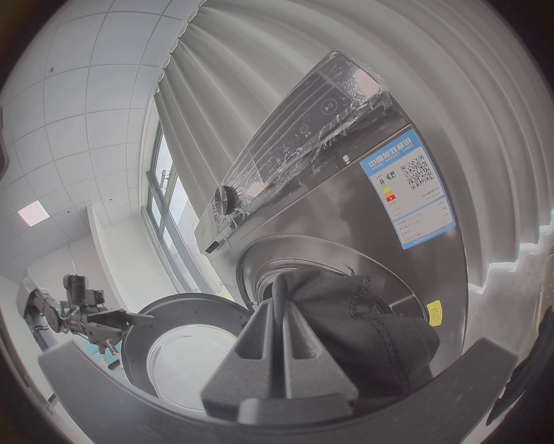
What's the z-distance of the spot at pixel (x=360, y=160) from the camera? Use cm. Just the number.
13.8
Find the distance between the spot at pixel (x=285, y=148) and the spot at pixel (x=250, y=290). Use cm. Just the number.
36.4
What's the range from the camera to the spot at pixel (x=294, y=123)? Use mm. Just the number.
162
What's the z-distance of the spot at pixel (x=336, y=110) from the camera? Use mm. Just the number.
127
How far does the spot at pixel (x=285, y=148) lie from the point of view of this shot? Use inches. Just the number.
7.0
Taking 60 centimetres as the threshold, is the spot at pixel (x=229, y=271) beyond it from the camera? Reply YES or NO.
NO
